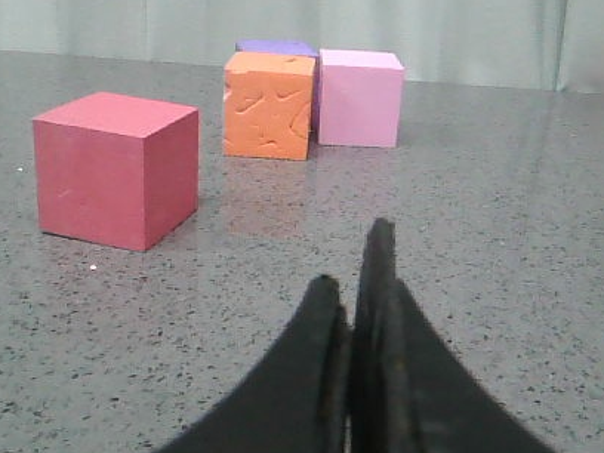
the surface at [36, 0] camera distance - 0.766 m
measured depth of the surface at [268, 358] - 0.089 m
farther object (the surface at [95, 18] | the surface at [138, 433]) - the surface at [95, 18]
straight-line distance the surface at [36, 0] to the surface at [521, 227] - 0.581 m
the surface at [286, 216] depth estimate - 0.420 m
the surface at [286, 216] → the surface at [151, 385] length - 0.163 m
the surface at [151, 385] depth estimate - 0.277 m
